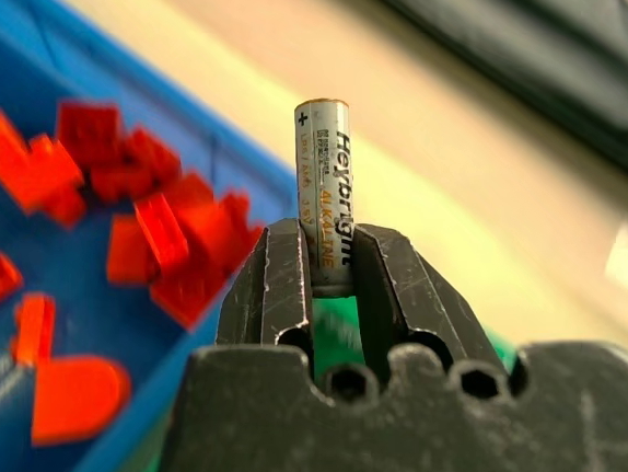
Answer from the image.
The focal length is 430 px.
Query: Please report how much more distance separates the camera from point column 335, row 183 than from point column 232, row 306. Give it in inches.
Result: around 1.2 inches
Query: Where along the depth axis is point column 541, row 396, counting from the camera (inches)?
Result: around 2.0 inches
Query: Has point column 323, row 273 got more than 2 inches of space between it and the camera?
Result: yes
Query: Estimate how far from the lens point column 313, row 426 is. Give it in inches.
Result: around 1.9 inches
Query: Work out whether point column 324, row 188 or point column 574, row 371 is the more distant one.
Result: point column 324, row 188
